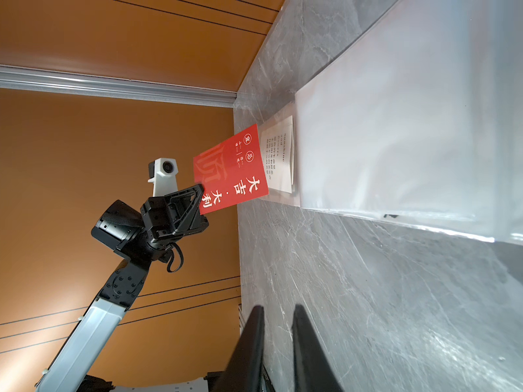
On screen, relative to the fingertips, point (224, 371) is lower.
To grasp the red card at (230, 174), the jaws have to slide left.
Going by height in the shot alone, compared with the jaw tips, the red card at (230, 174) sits higher.
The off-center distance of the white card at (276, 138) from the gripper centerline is 0.5 centimeters left.
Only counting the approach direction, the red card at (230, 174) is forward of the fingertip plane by 24.2 centimeters.
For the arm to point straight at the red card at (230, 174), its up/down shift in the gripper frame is 3.9 centimeters down.
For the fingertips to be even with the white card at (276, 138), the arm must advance 30.8 centimeters.
